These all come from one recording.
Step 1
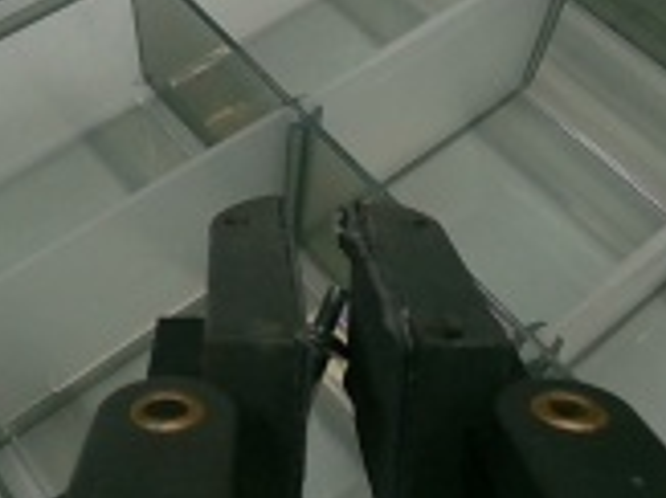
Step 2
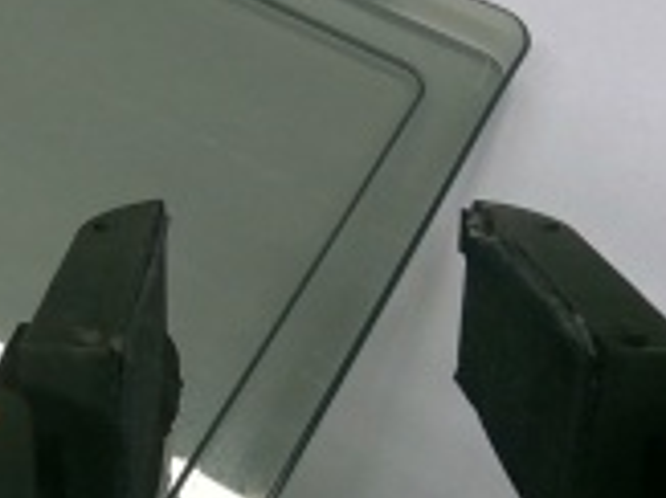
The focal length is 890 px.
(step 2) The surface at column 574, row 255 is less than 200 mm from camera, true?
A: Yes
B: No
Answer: A
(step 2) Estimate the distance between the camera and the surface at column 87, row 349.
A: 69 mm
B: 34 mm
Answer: A
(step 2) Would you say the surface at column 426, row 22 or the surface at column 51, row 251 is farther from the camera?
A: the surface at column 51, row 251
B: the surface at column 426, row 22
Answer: B
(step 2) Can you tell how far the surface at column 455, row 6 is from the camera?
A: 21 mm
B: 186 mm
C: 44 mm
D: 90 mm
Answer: B
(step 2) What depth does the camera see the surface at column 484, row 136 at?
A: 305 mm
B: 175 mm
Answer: B
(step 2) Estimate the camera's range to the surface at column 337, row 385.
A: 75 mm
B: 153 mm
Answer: B
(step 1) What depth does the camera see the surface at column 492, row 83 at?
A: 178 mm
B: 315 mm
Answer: A
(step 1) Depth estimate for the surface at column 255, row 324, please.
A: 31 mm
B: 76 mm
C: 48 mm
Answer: B
